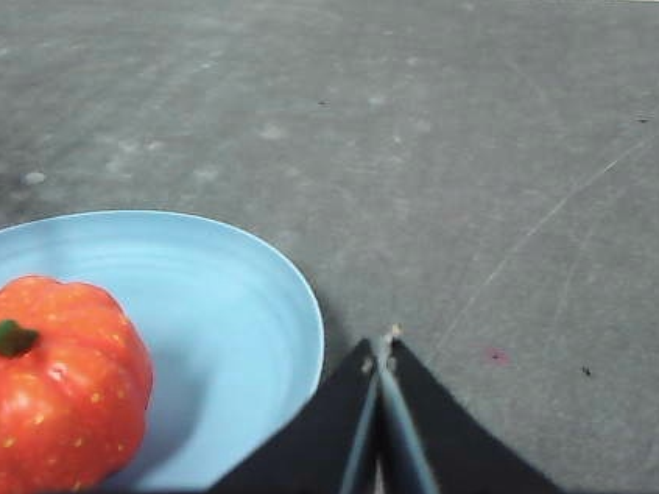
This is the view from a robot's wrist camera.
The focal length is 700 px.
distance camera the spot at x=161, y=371 In this image, the depth of the spot at x=161, y=371 is roughly 29.6 cm.
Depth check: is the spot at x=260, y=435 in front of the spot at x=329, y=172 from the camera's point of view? yep
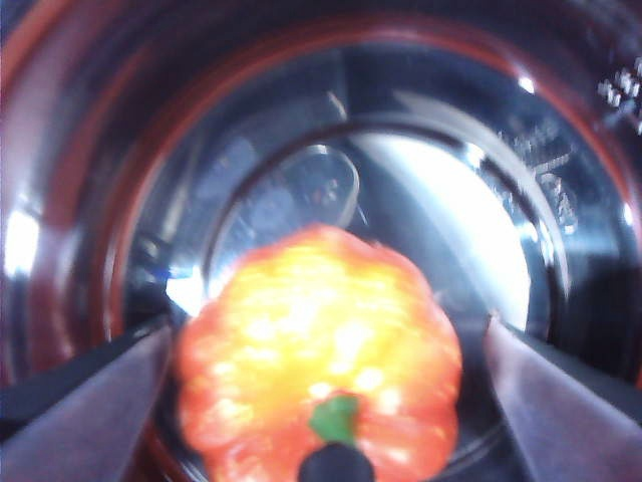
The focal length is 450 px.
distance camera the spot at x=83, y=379 In this image, the depth of the spot at x=83, y=379 is roughly 9.0 cm.
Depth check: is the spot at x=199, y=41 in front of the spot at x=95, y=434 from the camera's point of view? nope
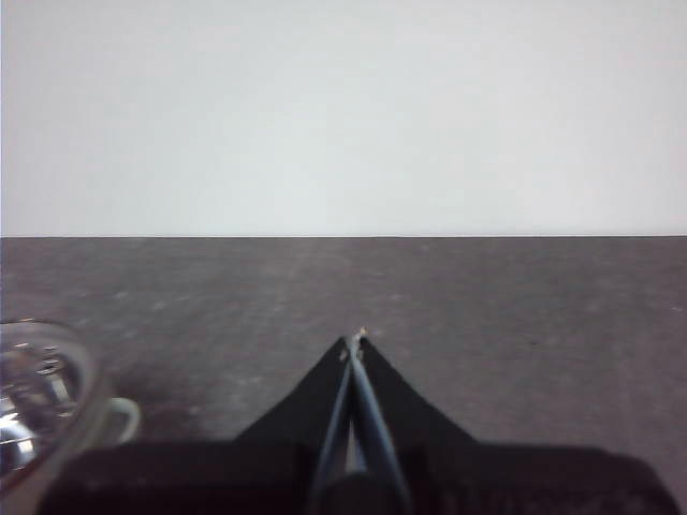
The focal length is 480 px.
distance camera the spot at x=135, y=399 In this image, the depth of the spot at x=135, y=399 is roughly 53.7 cm.
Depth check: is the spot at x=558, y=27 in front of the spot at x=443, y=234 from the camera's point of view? yep
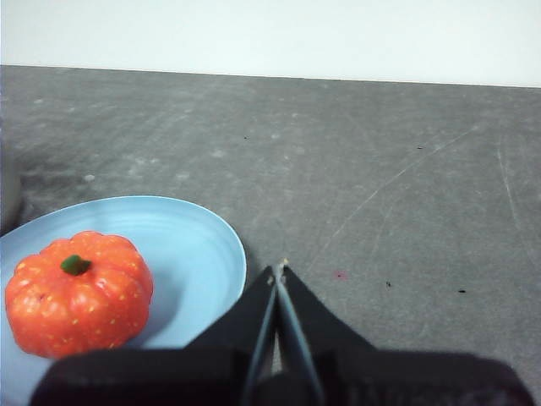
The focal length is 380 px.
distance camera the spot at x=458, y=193 In this image, the depth of the spot at x=458, y=193 is roughly 39.0 cm.
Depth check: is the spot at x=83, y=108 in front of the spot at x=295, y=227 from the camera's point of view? nope
